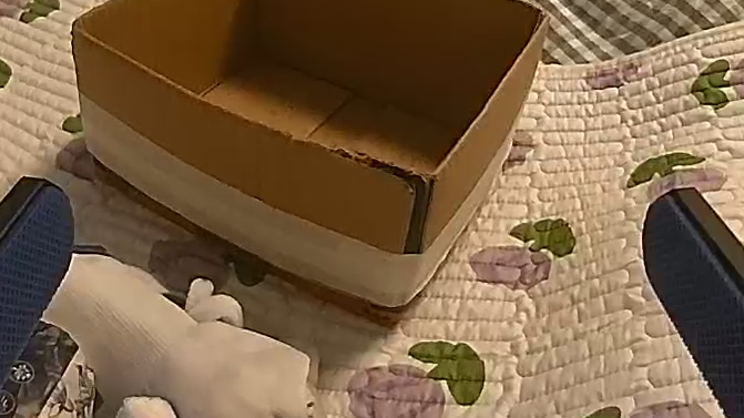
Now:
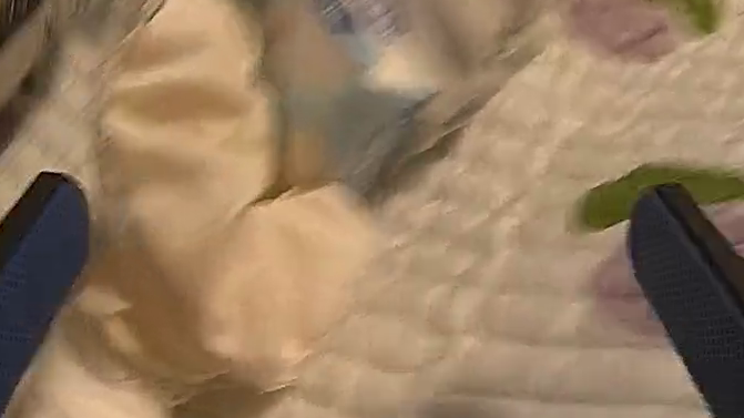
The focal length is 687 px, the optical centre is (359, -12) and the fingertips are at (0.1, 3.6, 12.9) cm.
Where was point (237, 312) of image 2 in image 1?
out of view
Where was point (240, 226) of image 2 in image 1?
out of view
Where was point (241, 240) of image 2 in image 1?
out of view
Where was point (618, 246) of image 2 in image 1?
out of view
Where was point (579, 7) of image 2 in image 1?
[365, 390]
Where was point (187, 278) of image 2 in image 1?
out of view
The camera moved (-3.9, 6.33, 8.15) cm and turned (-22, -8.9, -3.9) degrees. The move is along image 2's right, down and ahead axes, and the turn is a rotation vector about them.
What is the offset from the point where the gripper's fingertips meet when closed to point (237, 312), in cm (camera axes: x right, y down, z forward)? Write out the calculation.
In image 1: out of view, so can't triangulate
Depth by eye ≈ 11.8 cm
Right of the camera ≈ -2.3 cm
Down from the camera ≈ 6.1 cm
Offset = (right, down, depth) - fingertips = (-2.3, 6.1, 11.8) - (0.1, 3.6, 12.9) = (-2.4, 2.5, -1.1) cm
Would the fingertips close on that exact spot? no
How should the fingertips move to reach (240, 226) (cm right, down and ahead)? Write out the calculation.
In image 1: out of view, so can't triangulate
Depth by eye ≈ 12.3 cm
Right of the camera ≈ -2.3 cm
Down from the camera ≈ 4.5 cm
Offset = (right, down, depth) - fingertips = (-2.3, 4.5, 12.3) - (0.1, 3.6, 12.9) = (-2.4, 0.9, -0.6) cm
Would the fingertips close on that exact spot? maybe
